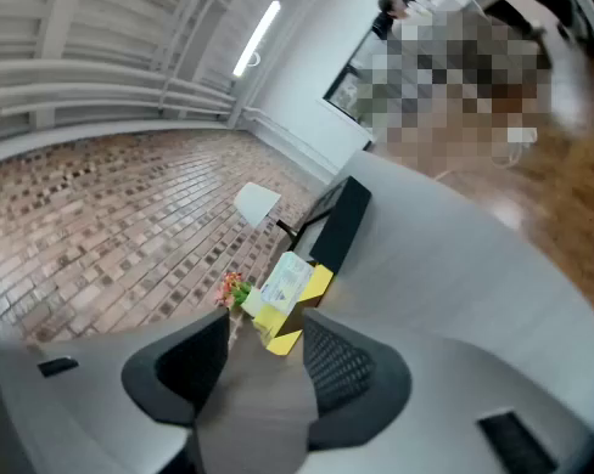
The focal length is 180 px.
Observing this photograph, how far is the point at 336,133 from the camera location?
9.725 feet

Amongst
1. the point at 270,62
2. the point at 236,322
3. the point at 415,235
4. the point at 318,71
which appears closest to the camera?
the point at 415,235

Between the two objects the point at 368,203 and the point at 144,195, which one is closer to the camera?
the point at 368,203

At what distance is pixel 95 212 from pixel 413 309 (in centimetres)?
112.4

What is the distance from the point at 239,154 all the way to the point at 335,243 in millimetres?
2057

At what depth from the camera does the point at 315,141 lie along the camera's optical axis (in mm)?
3096

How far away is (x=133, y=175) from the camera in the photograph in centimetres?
81.4

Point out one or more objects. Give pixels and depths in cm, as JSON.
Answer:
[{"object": "tissue box", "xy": [287, 280], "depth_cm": 41.5}]

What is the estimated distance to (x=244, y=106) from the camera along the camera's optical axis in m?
2.480

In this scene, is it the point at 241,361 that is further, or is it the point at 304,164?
the point at 304,164

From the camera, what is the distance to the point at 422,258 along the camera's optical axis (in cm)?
22.8

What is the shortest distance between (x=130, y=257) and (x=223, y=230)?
21.23 inches

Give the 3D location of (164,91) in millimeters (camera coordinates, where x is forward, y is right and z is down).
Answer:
(1154, -1207, -1395)

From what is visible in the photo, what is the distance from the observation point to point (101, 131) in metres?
0.783

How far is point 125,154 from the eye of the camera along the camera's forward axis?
86.1 centimetres

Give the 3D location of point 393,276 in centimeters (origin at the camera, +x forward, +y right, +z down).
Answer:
(26.3, 14.3, 5.9)

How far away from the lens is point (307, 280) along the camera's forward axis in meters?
0.425

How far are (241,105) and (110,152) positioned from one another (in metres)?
2.341
